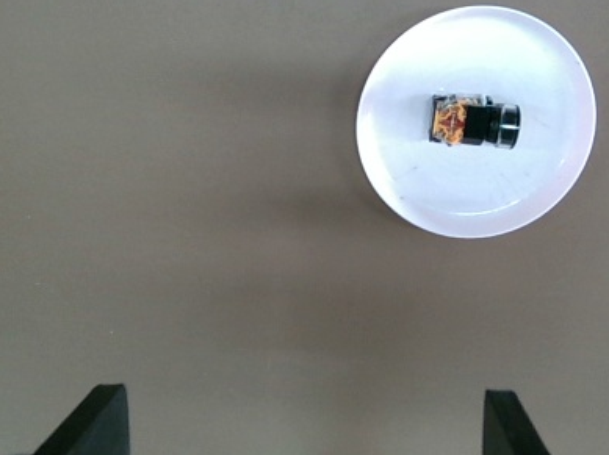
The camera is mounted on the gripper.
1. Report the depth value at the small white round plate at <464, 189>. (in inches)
approx. 19.9 inches
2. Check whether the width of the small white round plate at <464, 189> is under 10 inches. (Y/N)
Y
